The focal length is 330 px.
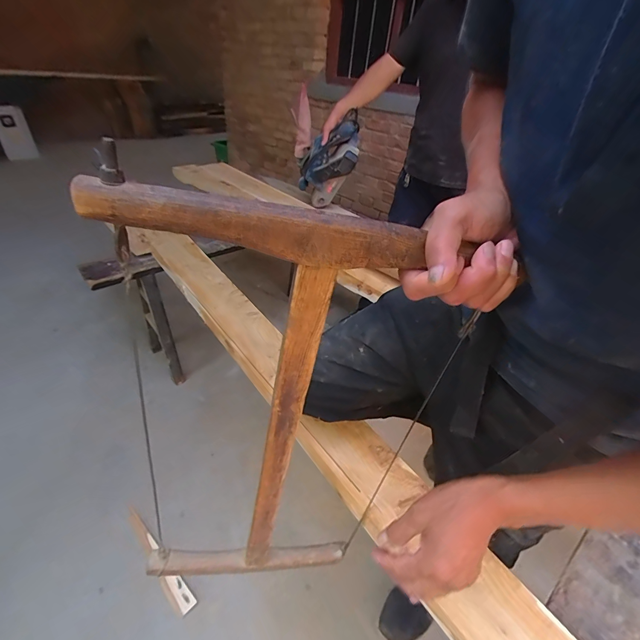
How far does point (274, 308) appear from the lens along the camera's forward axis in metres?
2.17

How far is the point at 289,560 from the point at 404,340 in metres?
0.43

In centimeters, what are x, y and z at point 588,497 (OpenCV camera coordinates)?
(24.7, 16.3, 30.2)

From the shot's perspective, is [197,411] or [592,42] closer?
[592,42]

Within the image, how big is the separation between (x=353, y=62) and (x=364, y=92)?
1241mm

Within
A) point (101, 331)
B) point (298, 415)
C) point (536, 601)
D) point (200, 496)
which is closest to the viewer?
point (298, 415)

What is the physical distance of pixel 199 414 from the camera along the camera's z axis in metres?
1.34

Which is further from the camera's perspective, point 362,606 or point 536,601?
point 362,606

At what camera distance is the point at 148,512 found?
1.01 meters

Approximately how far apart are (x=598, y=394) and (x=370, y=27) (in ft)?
8.56

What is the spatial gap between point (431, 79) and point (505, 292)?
1.36 metres

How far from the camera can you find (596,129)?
18.3 centimetres

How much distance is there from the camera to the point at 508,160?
267 mm

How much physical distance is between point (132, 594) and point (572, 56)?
130.5cm

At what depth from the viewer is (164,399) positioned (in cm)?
137.7

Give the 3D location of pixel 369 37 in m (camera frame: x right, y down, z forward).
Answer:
(0.319, -1.812, 2.104)

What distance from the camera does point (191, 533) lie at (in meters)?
1.00

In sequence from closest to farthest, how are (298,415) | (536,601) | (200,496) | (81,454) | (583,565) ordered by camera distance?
(298,415), (536,601), (583,565), (200,496), (81,454)

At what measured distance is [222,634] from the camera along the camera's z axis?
84.1 centimetres

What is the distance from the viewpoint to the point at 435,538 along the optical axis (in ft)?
1.09

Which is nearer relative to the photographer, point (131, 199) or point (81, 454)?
point (131, 199)

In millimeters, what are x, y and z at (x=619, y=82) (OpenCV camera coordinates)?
(152, -120, 166)

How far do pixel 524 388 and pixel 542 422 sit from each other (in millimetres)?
42
